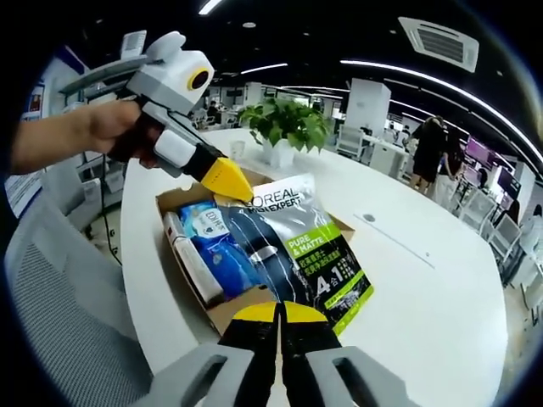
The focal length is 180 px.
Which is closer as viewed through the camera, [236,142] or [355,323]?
[355,323]

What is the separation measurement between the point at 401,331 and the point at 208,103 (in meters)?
7.11

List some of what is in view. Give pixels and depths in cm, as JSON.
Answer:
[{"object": "silver pouch", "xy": [293, 254], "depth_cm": 14.5}]

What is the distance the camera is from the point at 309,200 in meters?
0.18

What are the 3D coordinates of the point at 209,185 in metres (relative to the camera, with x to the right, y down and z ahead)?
(-0.058, -0.027, 0.139)

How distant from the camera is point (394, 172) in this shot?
2.65 meters

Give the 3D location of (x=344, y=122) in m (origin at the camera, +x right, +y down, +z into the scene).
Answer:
(1.995, -2.939, 4.699)

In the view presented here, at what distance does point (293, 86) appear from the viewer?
5284 mm

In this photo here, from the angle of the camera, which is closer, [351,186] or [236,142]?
[351,186]

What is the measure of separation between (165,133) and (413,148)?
307.2 centimetres

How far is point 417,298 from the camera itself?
25.8 cm

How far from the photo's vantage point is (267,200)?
0.541 feet

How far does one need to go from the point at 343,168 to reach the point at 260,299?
83.5 centimetres

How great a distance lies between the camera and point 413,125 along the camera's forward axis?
432.3 centimetres

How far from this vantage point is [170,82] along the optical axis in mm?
101

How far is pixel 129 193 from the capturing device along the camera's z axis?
0.48 m

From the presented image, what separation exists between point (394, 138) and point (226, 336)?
18.779 ft

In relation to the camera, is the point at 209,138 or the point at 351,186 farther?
the point at 209,138
